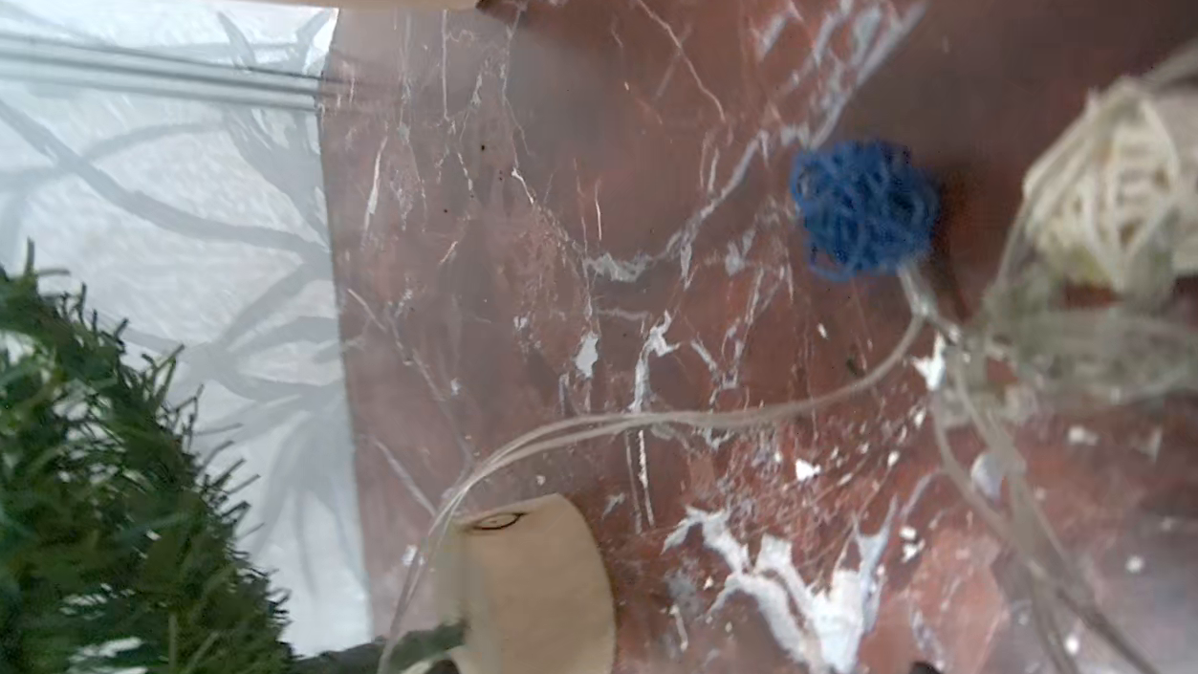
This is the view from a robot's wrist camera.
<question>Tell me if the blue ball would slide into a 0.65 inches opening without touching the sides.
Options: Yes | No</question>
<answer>No</answer>
